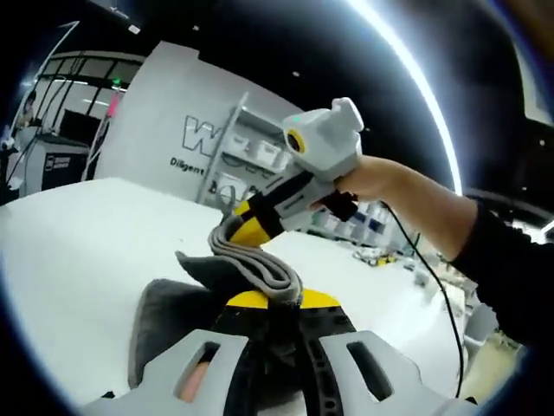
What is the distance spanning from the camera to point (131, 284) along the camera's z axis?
180mm

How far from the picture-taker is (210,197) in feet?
6.84

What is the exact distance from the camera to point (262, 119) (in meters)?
2.11

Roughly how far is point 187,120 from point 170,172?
0.78 meters

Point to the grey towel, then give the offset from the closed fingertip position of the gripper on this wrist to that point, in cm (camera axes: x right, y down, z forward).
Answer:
[177, 299], offset (-12.5, 6.3, 5.6)

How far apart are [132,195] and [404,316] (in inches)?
40.58

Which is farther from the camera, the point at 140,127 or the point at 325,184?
the point at 140,127

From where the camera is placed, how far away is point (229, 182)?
2.33 metres

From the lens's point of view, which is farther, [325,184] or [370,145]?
[370,145]

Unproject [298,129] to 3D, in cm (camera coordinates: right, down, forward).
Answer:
(1.7, -7.4, 16.3)

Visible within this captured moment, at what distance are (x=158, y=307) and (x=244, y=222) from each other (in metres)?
0.15

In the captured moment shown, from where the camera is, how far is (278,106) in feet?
9.26

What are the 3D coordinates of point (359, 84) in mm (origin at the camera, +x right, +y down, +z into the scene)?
(1108, -1715, 1968)

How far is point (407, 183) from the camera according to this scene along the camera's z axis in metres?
0.19

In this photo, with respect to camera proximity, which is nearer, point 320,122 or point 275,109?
point 320,122

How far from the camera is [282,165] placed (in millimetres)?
2329

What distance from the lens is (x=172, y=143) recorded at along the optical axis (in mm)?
2168

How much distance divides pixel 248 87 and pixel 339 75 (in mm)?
1445

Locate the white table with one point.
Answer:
(79, 234)
